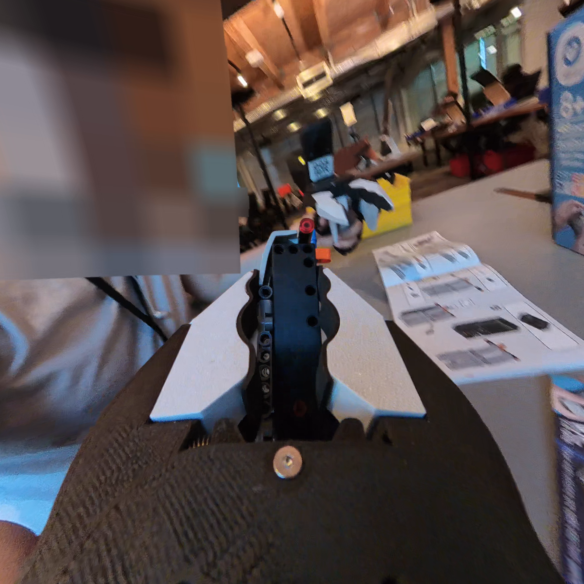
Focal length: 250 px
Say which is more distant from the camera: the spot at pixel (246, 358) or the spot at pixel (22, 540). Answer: It would be the spot at pixel (22, 540).
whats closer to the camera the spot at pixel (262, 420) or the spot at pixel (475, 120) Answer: The spot at pixel (262, 420).
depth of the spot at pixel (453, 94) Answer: Roughly 431.4 cm from the viewpoint.
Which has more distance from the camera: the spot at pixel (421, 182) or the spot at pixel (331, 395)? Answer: The more distant is the spot at pixel (421, 182).
